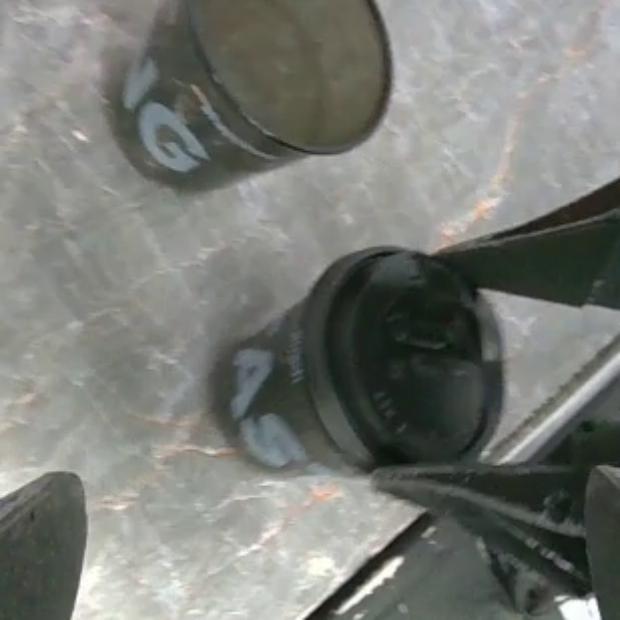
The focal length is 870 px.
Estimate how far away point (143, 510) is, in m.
0.344
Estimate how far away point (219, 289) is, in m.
0.381
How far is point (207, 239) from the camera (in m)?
0.380
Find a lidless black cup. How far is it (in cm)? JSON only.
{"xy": [289, 75], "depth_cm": 36.6}
